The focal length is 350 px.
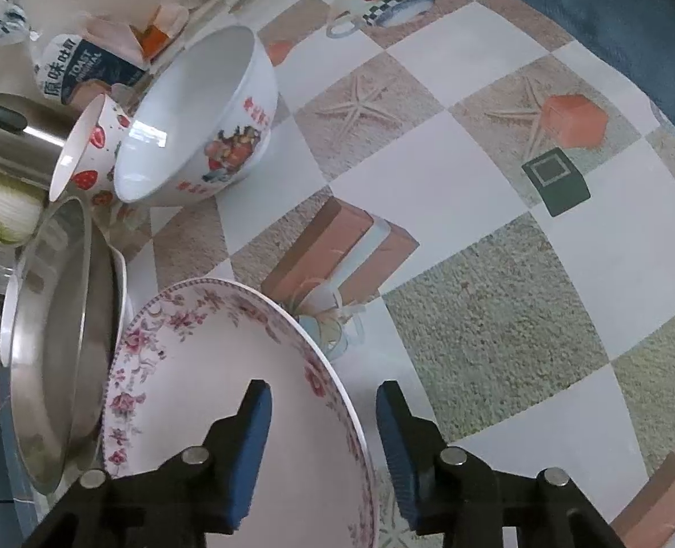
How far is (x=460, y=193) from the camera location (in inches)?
5.16

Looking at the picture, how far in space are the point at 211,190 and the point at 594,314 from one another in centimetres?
17.2

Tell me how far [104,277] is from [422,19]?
23.8 centimetres

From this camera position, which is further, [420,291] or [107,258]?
[107,258]

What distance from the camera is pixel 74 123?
0.411 metres

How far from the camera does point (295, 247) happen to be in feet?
0.537

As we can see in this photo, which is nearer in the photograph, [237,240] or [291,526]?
[291,526]

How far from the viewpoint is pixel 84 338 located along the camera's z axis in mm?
140

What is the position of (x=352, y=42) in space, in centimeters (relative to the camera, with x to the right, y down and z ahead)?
(1.1, -14.3, 18.2)

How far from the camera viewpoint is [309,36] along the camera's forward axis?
8.01 inches

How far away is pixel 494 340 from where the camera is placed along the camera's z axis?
113 mm

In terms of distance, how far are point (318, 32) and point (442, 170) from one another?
15.0cm

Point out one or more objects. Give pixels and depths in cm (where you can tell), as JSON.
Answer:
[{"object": "steel pan", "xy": [51, 352], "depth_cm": 23.8}, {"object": "white plate", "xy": [121, 284], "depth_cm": 18.1}, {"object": "thermos", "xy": [0, 130]}, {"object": "strawberry bowl", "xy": [91, 152], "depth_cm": 22.1}]

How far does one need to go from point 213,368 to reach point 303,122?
0.460ft

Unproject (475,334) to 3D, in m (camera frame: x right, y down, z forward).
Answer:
(0.049, 0.021, 0.116)

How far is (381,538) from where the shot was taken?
0.361ft

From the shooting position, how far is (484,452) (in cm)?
10.3

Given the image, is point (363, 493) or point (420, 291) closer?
point (363, 493)
